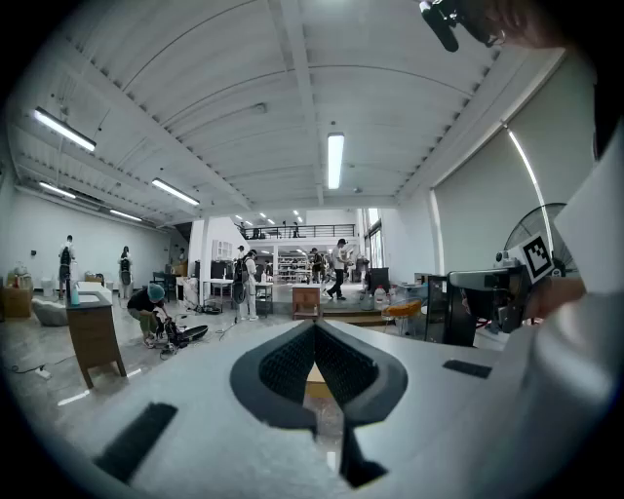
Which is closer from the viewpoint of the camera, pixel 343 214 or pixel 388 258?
pixel 388 258

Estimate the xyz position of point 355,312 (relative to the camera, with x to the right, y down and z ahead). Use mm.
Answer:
(945, 1414, 3017)

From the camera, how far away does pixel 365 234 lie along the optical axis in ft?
19.900

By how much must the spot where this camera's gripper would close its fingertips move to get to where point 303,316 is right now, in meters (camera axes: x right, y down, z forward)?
(-0.202, 1.487, 3.034)

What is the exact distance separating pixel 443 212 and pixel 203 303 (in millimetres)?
5946

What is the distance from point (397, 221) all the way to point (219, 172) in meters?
4.307

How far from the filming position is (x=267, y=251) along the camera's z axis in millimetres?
6576

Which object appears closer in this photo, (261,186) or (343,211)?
(261,186)

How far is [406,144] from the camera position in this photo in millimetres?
1735

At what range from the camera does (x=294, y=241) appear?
6.196 m

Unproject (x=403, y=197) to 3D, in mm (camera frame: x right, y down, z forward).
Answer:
(2145, -1203, 3063)

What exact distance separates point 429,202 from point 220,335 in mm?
4431

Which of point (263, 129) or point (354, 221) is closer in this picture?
point (263, 129)

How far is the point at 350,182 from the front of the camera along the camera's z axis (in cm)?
295.5

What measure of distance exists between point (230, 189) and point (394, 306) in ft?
12.349

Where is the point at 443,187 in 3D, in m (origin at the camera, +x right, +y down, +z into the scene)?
(2.394, -1.111, 2.059)

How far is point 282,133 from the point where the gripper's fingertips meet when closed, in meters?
2.268

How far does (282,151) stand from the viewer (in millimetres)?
2020

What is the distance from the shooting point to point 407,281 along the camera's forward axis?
3.160 meters

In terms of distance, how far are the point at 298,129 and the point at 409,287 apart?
2.919 meters

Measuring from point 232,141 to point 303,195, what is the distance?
2068mm

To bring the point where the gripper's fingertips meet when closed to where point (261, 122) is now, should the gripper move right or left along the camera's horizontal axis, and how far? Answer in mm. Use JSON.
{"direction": "left", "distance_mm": 637}

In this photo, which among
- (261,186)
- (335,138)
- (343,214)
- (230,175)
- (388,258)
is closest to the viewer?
(335,138)

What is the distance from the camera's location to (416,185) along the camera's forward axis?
97.09 inches

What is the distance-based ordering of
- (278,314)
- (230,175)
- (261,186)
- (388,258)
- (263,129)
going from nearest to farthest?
(263,129), (230,175), (261,186), (278,314), (388,258)

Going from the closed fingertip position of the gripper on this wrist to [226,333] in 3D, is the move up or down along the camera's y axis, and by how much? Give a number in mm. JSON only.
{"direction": "down", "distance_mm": 1447}

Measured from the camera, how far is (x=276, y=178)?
2.784m
